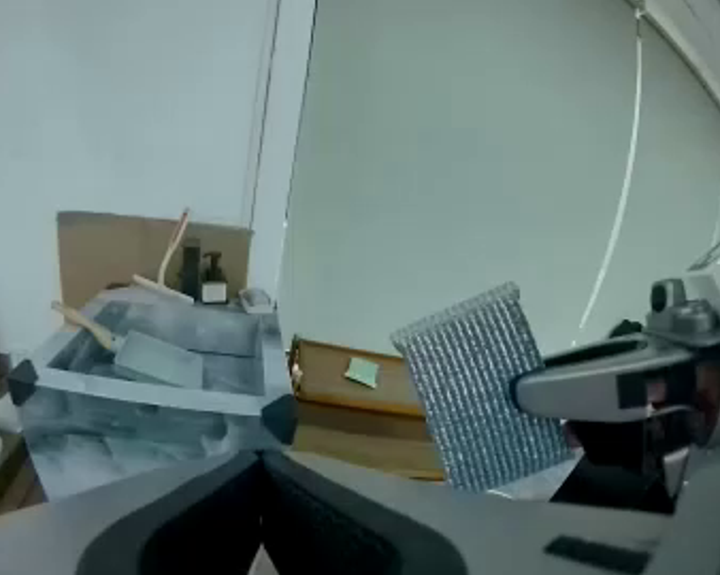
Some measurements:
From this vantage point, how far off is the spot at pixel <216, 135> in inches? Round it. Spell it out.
Thirty-one inches.
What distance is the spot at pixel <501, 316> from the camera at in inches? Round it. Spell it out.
Nine inches.
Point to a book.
Not in this picture.
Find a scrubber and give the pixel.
<484, 390>
